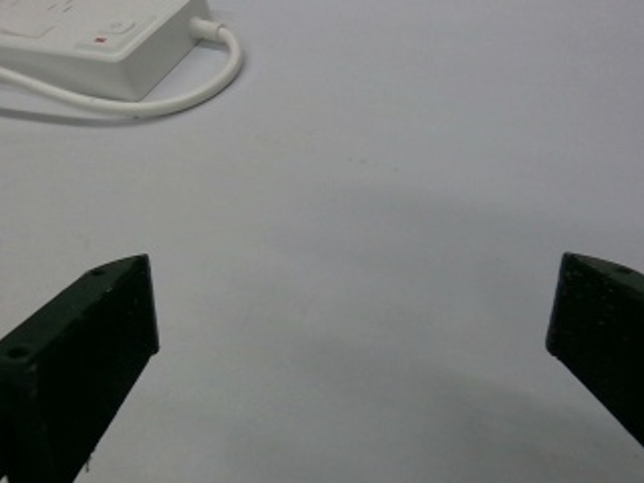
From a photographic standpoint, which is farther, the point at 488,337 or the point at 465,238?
the point at 465,238

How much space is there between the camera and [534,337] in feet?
0.441

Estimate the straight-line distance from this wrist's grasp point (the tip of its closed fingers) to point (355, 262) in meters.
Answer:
0.044

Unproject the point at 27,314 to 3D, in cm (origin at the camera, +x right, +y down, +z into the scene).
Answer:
(-10.5, 2.6, 15.3)

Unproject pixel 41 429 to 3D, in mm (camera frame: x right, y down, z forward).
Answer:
(-38, 25, 57)

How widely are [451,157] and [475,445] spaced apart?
0.114 m

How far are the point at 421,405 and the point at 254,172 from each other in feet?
0.382

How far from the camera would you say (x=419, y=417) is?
123 mm

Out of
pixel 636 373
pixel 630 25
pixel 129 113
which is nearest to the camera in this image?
pixel 636 373

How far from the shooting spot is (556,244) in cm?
15.4

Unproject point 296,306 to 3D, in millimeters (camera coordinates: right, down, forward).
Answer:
(-9, 22, 148)

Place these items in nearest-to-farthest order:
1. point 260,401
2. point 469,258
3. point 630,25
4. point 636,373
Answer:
point 636,373 < point 260,401 < point 469,258 < point 630,25

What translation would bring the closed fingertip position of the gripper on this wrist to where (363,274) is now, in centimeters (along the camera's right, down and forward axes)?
(0.8, 0.5, 4.1)

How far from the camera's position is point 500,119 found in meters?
0.198

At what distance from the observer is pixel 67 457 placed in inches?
2.45

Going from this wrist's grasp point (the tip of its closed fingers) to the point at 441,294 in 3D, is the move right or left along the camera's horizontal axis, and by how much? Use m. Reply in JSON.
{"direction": "right", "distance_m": 0.033}

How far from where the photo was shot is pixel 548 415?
0.396 feet

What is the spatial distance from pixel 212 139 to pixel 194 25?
9.6 cm

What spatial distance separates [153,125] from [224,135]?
0.040 m

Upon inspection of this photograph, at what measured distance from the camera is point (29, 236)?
178 mm

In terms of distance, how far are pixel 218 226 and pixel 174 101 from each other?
3.38 inches

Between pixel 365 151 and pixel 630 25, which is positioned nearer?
pixel 365 151

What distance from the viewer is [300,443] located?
121 mm

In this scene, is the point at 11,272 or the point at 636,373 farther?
the point at 11,272

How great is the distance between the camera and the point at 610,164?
176mm

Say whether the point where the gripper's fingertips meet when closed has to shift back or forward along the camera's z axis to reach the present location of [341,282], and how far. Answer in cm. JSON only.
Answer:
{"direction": "forward", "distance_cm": 4.0}
